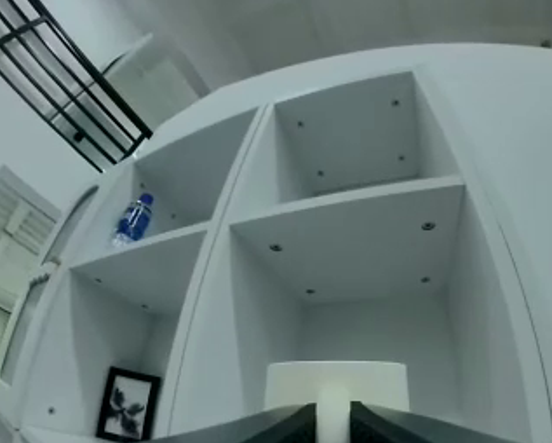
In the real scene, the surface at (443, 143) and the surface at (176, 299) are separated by 53.3 cm, point to point.
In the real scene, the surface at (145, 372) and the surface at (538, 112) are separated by 118.0 cm, point to point.
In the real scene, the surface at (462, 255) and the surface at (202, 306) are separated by 27.7 cm, point to point.
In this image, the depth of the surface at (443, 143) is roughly 27.2 cm.
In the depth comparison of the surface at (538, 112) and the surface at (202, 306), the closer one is the surface at (202, 306).
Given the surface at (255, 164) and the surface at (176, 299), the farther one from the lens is the surface at (176, 299).
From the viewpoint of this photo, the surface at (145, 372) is 52.9 cm away.
